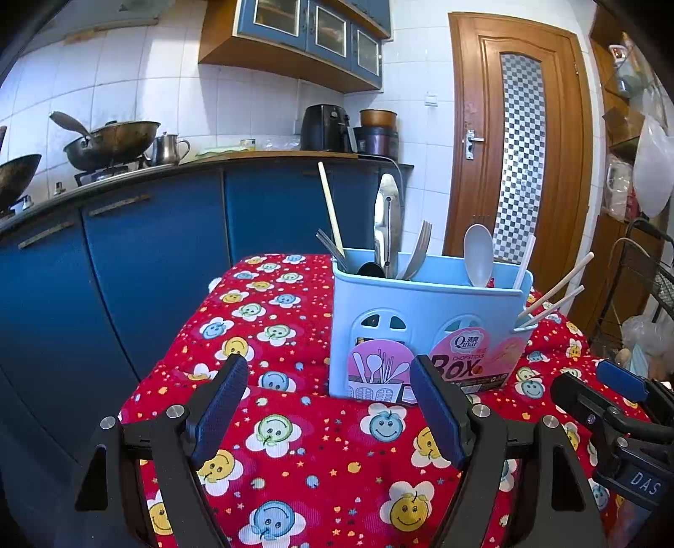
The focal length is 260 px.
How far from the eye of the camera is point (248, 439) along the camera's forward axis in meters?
0.166

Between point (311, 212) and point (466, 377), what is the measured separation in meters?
0.830

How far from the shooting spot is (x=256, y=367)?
0.806ft

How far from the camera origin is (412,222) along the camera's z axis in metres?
1.603

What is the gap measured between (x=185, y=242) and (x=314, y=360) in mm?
507

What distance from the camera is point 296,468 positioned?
5.80 inches

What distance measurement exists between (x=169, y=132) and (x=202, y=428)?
1179 millimetres

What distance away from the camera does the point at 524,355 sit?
25.9 cm

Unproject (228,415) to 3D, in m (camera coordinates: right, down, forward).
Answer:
(-0.038, 0.046, 0.083)

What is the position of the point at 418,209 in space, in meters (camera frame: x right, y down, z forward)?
(0.555, -0.505, 1.546)

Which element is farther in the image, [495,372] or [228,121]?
[228,121]

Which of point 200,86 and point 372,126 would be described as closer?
point 200,86

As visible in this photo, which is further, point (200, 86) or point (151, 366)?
point (200, 86)

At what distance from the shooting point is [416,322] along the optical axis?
6.71 inches

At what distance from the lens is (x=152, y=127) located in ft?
1.682

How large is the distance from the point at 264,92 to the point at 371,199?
32.44 inches

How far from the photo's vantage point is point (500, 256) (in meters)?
1.308

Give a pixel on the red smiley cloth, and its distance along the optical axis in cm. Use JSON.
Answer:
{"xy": [303, 455], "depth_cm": 15.8}
